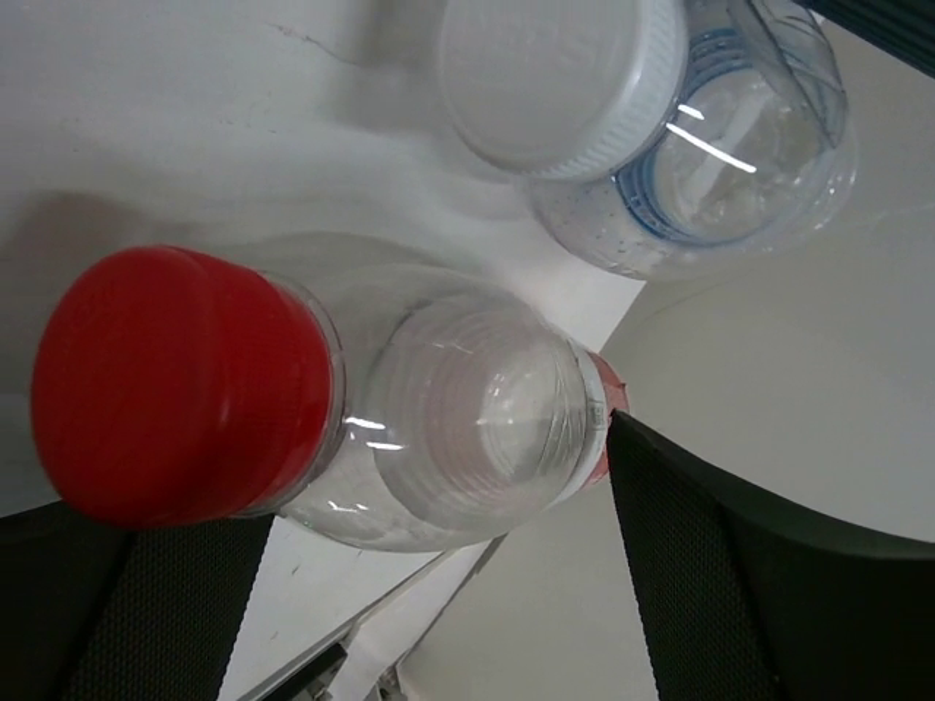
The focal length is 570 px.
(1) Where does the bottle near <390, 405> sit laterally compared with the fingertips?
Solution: 8 mm left
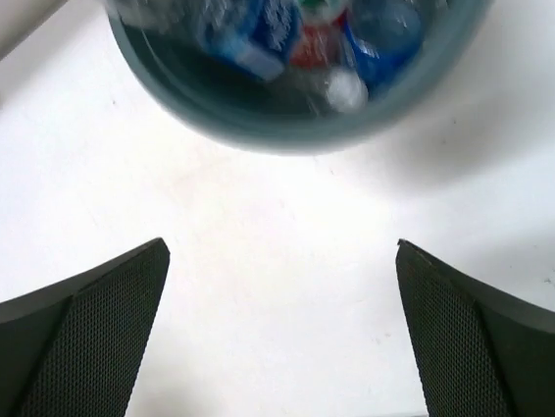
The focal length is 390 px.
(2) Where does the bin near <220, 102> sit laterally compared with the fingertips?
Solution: 43 mm left
